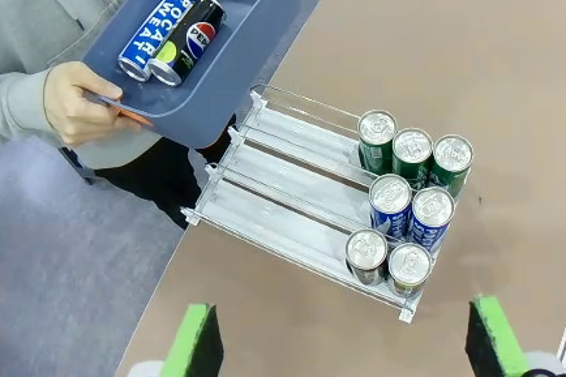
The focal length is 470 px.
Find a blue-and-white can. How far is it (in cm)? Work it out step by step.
Position in the image: (390, 192)
Edge pixels: (372, 207), (410, 207)
Apparent size = 410 - 372 = 38 px
Physical size ~ 4.6 cm
Distance = focal length * physical size / apparent size = 470 * 4.6 / 38 = 56.9 cm
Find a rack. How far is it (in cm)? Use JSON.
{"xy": [286, 191], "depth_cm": 72.7}
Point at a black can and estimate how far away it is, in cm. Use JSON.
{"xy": [196, 29], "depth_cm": 55.4}
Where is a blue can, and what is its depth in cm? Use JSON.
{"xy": [176, 3], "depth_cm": 57.2}
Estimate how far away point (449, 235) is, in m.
0.684
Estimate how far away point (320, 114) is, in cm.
78.6
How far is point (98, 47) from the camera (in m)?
0.519
